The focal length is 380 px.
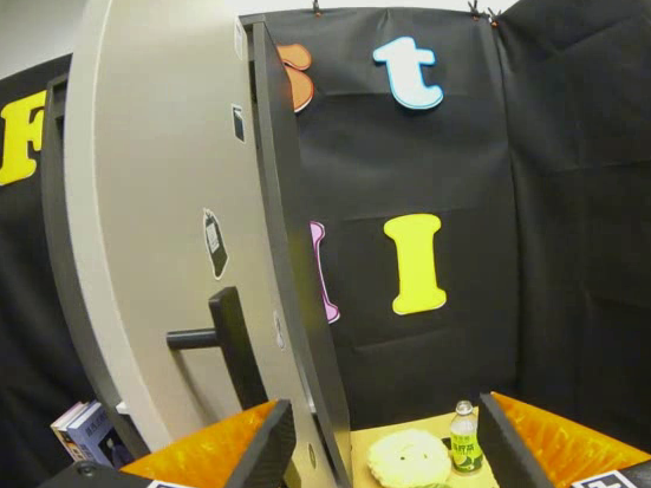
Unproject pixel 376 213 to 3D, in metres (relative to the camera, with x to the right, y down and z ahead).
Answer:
(0.145, -0.102, 1.091)

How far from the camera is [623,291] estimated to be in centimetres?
72.0

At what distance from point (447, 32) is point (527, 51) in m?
0.293

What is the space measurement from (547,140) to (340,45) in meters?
0.712

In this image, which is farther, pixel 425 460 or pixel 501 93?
pixel 501 93

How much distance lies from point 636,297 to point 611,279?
0.094 meters

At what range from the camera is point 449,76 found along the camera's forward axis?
3.453ft

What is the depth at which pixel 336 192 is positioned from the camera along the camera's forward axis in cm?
108.5

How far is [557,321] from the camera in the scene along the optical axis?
967 mm

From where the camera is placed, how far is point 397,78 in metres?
1.042

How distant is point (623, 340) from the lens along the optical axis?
72.1 cm

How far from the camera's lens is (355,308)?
1.118 meters

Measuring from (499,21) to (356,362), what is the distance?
1.380m

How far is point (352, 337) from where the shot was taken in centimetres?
112.6

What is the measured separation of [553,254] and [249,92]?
94.4 cm

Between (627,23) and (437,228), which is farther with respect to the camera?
(437,228)

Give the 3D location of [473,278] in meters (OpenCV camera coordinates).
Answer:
(0.452, 0.125, 1.111)

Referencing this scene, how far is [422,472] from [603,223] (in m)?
0.807

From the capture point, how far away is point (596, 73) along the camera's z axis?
0.661m

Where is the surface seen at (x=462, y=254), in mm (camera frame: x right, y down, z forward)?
(413, 40, 1105)

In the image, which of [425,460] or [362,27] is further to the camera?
[362,27]
